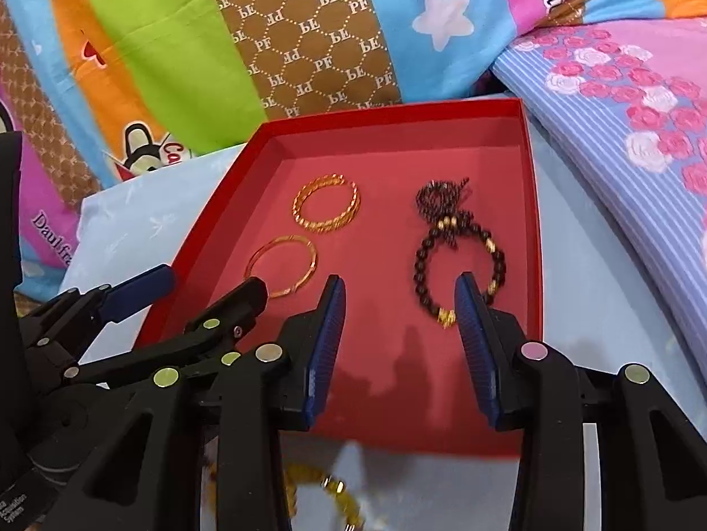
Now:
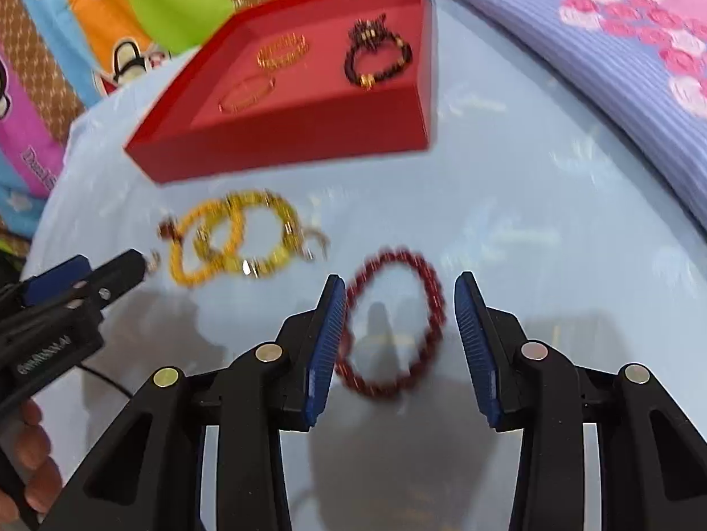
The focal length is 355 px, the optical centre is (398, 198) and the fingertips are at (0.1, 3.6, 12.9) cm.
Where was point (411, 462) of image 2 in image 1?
out of view
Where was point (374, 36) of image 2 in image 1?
[455, 226]
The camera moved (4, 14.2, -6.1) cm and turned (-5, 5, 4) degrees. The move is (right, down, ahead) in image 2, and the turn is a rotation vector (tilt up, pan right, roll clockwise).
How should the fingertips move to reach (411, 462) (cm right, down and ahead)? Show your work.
Same point in image 1: out of view, so can't triangulate
Estimated depth ≈ 11.2 cm
Right of the camera ≈ 0.5 cm
Down from the camera ≈ 10.5 cm
Offset = (right, down, depth) − fingertips = (0.5, 10.5, 11.2) − (0.1, 3.6, 12.9) = (0.4, 6.9, -1.7) cm
Is that point where the fingertips would close? no
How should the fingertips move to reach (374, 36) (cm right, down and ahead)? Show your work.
Same point in image 1: (455, 226)
Lens distortion: too large to triangulate
Estimated depth ≈ 29.6 cm
Right of the camera ≈ -2.3 cm
Down from the camera ≈ -14.6 cm
Offset = (right, down, depth) − fingertips = (-2.3, -14.6, 29.6) − (0.1, 3.6, 12.9) = (-2.4, -18.2, 16.7) cm
Is that point where the fingertips would close? no
